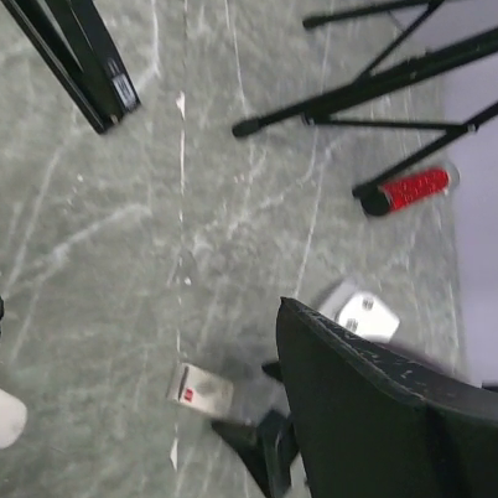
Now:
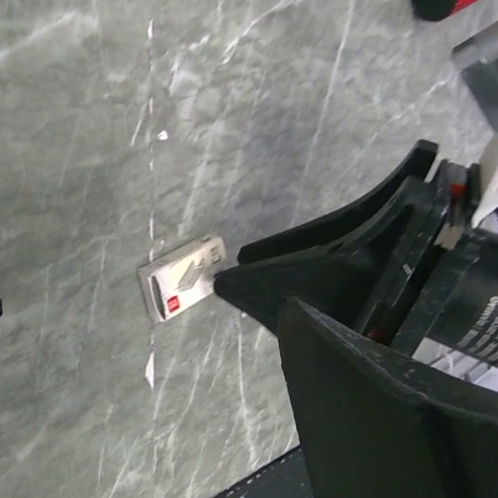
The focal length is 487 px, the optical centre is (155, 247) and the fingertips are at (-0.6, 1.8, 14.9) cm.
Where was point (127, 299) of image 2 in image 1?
[160, 393]
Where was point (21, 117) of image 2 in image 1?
[103, 261]
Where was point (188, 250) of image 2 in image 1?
[203, 367]
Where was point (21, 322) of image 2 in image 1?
[90, 396]
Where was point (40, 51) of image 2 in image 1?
[117, 225]
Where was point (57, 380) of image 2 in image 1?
[109, 446]
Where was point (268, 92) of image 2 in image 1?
[259, 258]
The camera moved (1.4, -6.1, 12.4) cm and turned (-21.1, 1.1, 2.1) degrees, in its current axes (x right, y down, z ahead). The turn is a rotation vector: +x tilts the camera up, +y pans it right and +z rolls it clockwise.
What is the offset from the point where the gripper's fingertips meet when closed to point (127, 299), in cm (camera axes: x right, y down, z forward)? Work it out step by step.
In image 1: (160, 393)
Lens distortion: small
Without the rotation = (160, 393) rotated by (21.1, -1.1, -2.1) degrees = (152, 209)
Parallax in y = 209 - 299 = -90 px
Pixels from centre = 209 - 247 = -38 px
Depth = (focal length × move down - pixels from centre × move ahead) / parallax = (487 × (-6.1) - (-38) × 12.4) / (-90) = (-2970.7 - (-471.2)) / (-90) = -2499.5 / (-90) = 27.8 cm
Right of the camera = (x - centre x) × depth / focal length = (127 - 155) × 27.8 / 487 = -1.6 cm
Down from the camera = (y - centre y) × depth / focal length = (299 - 247) × 27.8 / 487 = 3.0 cm
Offset = (right, down, depth) - fingertips = (-1.6, 3.0, 27.8) - (-0.6, 1.8, 14.9) = (-1.0, 1.2, 12.9) cm
If I closed now, would that point be between the fingertips? no
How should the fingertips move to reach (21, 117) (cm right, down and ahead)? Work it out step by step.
In image 1: (103, 261)
Lens distortion: small
Without the rotation = (103, 261) rotated by (21.1, -1.1, -2.1) degrees = (87, 77)
Parallax in x = 87 - 21 = 66 px
Pixels from centre = 87 - 155 = -68 px
Depth = (focal length × move right - pixels from centre × move ahead) / parallax = (487 × 1.4 - (-68) × 12.4) / 66 = (681.8 - (-843.2)) / 66 = 1525 / 66 = 23.1 cm
Right of the camera = (x - centre x) × depth / focal length = (21 - 155) × 23.1 / 487 = -6.4 cm
Down from the camera = (y - centre y) × depth / focal length = (117 - 247) × 23.1 / 487 = -6.2 cm
Offset = (right, down, depth) - fingertips = (-6.4, -6.2, 23.1) - (-0.6, 1.8, 14.9) = (-5.8, -8.0, 8.2) cm
If I closed now, would that point be between the fingertips? no
